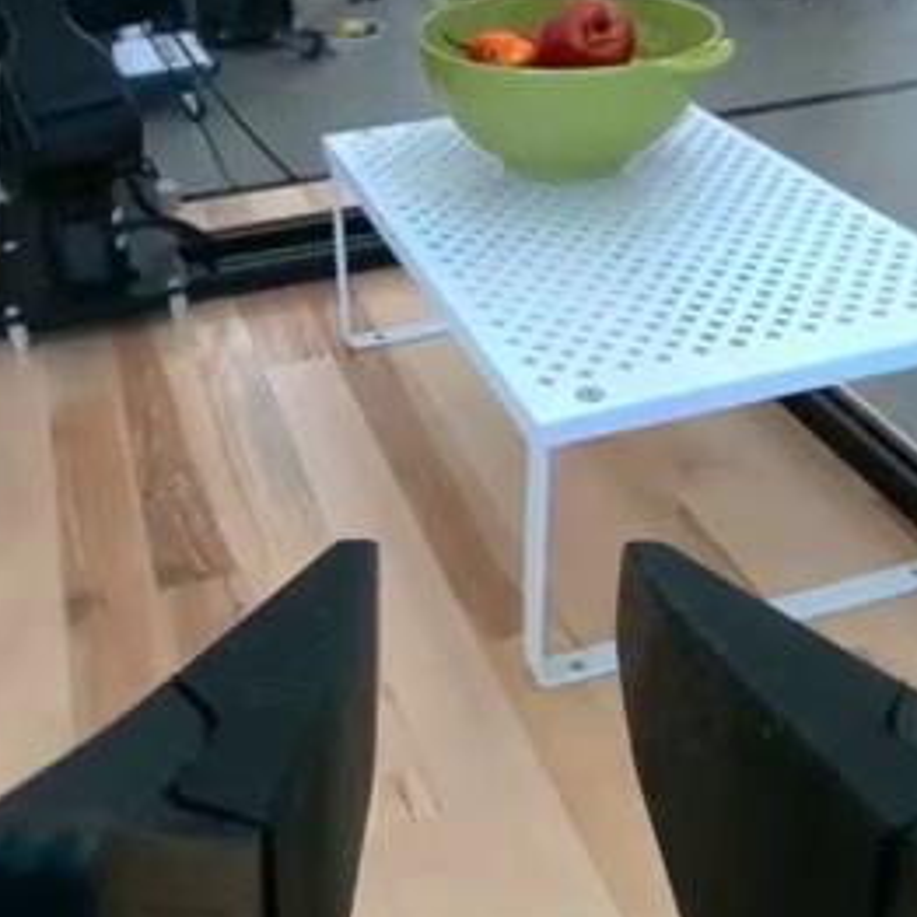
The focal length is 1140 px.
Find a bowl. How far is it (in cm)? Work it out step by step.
Location: (568, 124)
Edge pixels: (433, 78), (695, 89)
Size in the image = sqrt((695 - 433)^2 + (89 - 78)^2) = 262 px
Real size: about 12.3 cm
Depth = focal length * real size / size in the image = 1140 * 12.3 / 262 = 53.5 cm
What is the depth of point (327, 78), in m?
3.770
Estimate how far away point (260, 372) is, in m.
0.702
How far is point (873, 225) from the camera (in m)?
0.522
